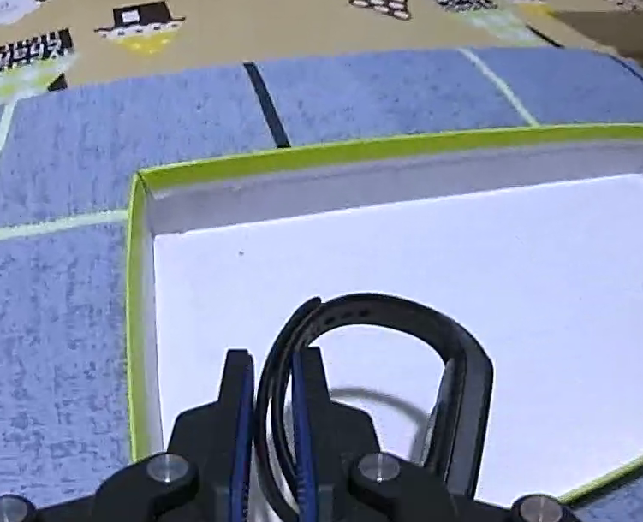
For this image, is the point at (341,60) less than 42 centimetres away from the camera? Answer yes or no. yes
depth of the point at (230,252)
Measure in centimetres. approximately 21.0 centimetres
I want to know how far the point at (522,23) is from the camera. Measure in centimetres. approximately 59.4 centimetres
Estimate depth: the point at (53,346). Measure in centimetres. approximately 17.4 centimetres
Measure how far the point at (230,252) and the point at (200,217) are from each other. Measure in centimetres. approximately 2.0 centimetres
